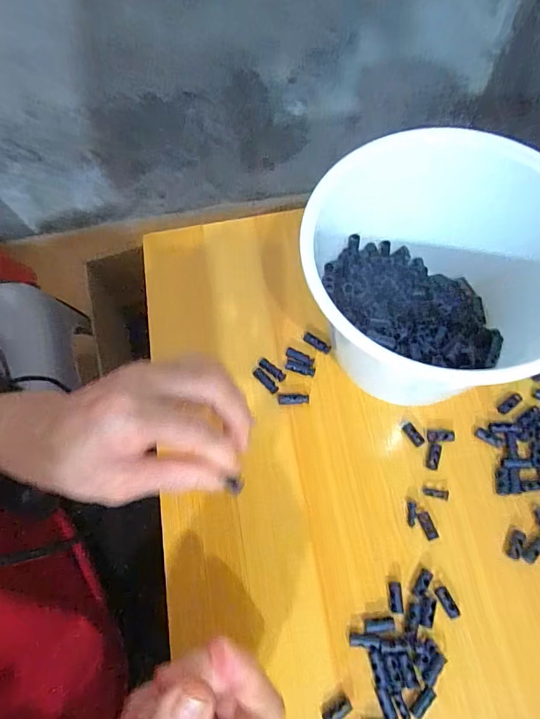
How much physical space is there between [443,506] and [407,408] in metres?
0.073

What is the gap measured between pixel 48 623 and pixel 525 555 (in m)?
0.330

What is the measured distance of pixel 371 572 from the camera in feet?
0.907

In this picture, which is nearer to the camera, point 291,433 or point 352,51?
point 291,433

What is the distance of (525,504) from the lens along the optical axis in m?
0.286

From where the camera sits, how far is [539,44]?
0.796 m

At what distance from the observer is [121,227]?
3.439ft

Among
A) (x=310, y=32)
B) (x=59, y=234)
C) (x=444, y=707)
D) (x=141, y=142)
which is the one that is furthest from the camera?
(x=59, y=234)

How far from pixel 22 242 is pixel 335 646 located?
109.4cm

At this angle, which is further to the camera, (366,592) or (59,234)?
(59,234)

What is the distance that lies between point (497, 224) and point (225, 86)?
27.89 inches

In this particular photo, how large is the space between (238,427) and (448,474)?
0.524 ft

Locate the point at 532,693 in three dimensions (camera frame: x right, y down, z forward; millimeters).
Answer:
(156, 200, 245)

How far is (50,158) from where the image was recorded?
887 mm

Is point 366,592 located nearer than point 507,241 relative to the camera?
Yes

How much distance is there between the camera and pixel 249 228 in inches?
15.66

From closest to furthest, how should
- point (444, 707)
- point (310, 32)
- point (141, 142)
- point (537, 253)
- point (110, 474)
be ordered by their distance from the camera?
1. point (110, 474)
2. point (444, 707)
3. point (537, 253)
4. point (310, 32)
5. point (141, 142)

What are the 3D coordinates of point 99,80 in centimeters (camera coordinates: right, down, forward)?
(-29.5, -48.1, 78.6)

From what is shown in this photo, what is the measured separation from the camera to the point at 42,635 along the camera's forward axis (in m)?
0.295

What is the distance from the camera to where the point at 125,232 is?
3.463 feet

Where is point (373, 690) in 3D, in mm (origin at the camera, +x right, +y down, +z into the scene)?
(62, 199, 247)

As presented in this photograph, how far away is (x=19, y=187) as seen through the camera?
3.075 feet

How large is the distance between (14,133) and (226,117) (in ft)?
1.299
